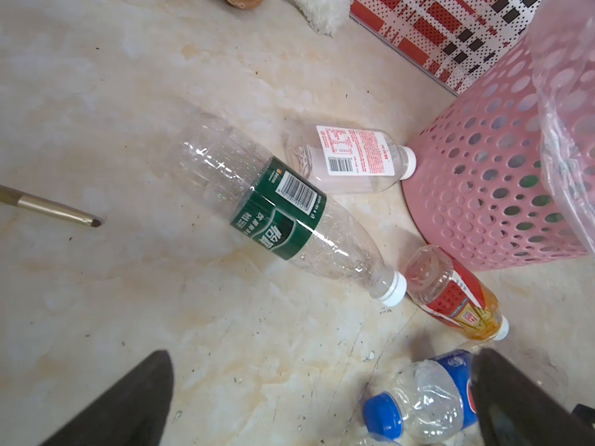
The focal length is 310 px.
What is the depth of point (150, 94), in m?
0.27
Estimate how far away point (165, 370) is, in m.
0.09
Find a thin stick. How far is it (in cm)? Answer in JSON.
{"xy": [6, 193], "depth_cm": 19.3}
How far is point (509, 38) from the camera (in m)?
0.56
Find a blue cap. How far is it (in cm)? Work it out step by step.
Location: (382, 417)
Opposite edges: (366, 425), (399, 412)
Span in pixels = sqrt((399 - 366)^2 + (425 - 412)^2) = 35 px
Real span ≈ 2.9 cm
Depth = focal length * real span / span in pixels = 310 * 2.9 / 35 = 25.7 cm
